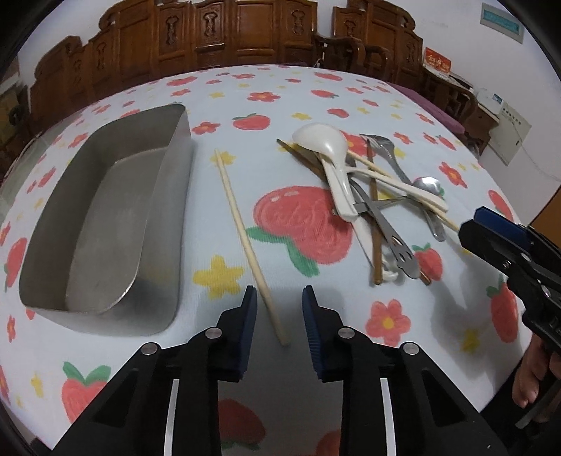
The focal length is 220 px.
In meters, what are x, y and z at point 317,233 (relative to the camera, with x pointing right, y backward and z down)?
(0.028, -0.161, -0.004)

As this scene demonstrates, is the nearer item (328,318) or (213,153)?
(328,318)

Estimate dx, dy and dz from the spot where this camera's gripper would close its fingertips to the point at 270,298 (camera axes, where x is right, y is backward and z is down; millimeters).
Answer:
(-6, -1, 3)

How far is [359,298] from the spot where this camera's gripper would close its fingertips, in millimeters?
54

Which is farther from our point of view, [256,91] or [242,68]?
[242,68]

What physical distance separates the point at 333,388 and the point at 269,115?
1.019ft

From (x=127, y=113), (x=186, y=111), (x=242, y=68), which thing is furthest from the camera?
(x=242, y=68)

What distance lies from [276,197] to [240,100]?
0.236 m

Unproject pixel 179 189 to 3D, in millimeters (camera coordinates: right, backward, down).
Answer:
(-77, -150, -38)

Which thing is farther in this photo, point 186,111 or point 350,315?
point 186,111

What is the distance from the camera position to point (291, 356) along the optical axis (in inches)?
4.42

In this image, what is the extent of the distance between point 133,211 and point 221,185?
8.6cm

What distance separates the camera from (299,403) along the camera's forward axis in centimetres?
9.6

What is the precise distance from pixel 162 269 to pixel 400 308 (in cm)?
15.5

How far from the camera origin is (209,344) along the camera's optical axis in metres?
0.069

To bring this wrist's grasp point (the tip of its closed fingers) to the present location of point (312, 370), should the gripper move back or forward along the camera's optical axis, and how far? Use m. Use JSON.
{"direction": "back", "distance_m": 0.022}

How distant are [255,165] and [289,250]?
99 mm

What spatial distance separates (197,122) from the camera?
0.825 ft

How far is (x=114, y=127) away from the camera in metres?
0.165

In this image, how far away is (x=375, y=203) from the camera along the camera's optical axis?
18.0cm

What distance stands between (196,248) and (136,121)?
169mm

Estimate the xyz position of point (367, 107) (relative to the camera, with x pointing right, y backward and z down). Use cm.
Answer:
(16.6, -33.2, -25.0)

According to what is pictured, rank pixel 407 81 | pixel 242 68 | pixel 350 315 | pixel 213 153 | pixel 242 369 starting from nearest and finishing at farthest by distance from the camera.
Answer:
pixel 242 369
pixel 350 315
pixel 213 153
pixel 242 68
pixel 407 81

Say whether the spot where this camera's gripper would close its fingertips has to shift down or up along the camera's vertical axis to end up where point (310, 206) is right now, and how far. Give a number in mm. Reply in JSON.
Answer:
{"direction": "up", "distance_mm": 61}

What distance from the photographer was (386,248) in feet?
0.511

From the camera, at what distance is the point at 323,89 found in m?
0.365

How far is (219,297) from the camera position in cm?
12.9
